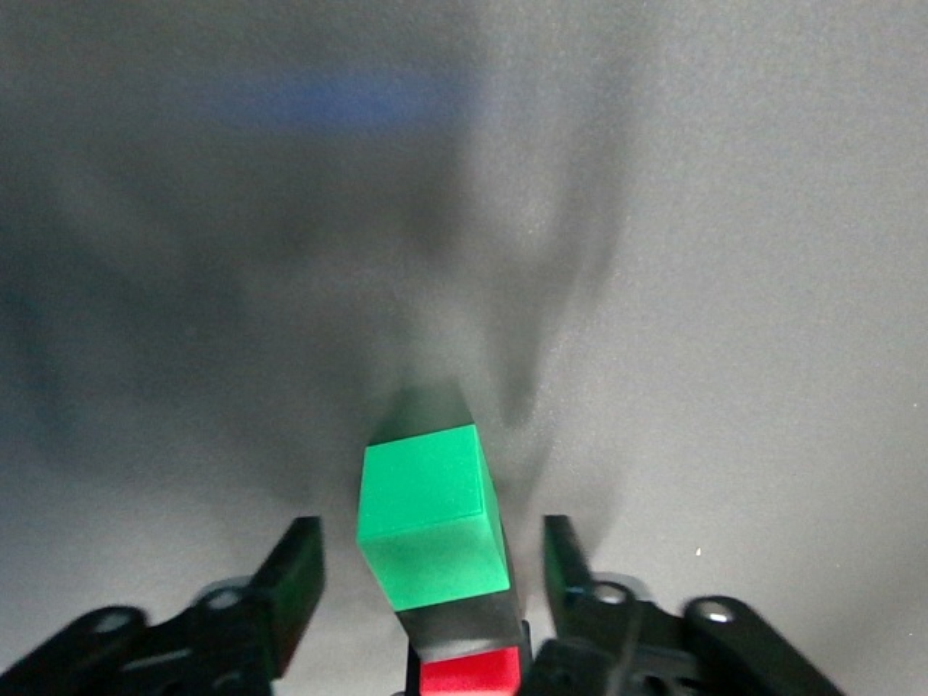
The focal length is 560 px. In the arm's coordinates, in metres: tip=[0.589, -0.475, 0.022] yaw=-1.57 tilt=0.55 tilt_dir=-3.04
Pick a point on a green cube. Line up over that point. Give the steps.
Green cube: pixel (429, 529)
Where the gripper would land: (433, 566)
Offset right in the image: about 0.001 m
Offset up in the image: about 0.026 m
Image right, in the arm's axes = (cos(yaw), sin(yaw)) = (cos(-1.57), sin(-1.57)) = (0.001, -1.000)
Image up, in the arm's axes = (-sin(yaw), cos(yaw)) = (1.000, 0.001)
Move = offset right * image right + offset up * image up = 0.001 * (0.001, -1.000) + 0.026 * (1.000, 0.001) = (0.026, -0.001) m
Target = tip + move = (0.589, -0.475) + (0.026, -0.001) = (0.615, -0.476) m
Length of the move = sqrt(0.026^2 + (-0.001)^2) = 0.026 m
Already lined up (within 0.02 m)? 0.026 >= 0.02, so no
